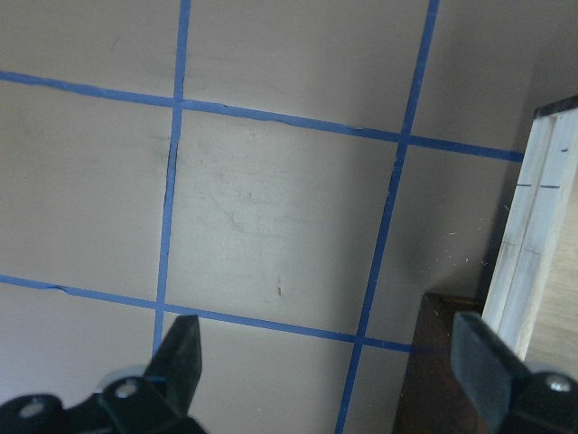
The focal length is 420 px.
What distance separates the spot at [442, 146] from the camera? Reply in plain English. Answer: The range from the camera to the spot at [442, 146] is 43.9 cm.
How far does the spot at [325, 163] lie from the point of view of this shot? Reply in plain English. Answer: The camera depth at the spot at [325, 163] is 45.0 cm.
Less than 18 cm from the camera: is that where the spot at [497, 99] is? Answer: no
What's the distance from my viewpoint to the spot at [515, 117]? Reply in plain English. Answer: The z-distance from the camera to the spot at [515, 117] is 42.8 cm.
